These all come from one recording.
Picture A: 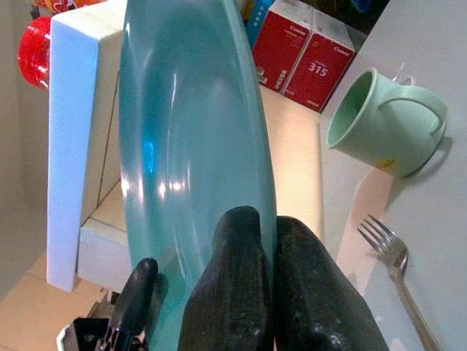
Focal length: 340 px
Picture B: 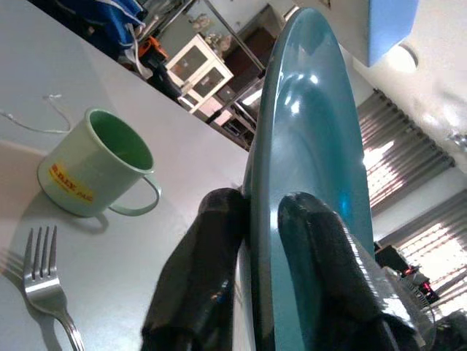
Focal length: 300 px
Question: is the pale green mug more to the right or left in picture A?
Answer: right

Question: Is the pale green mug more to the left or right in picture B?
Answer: left

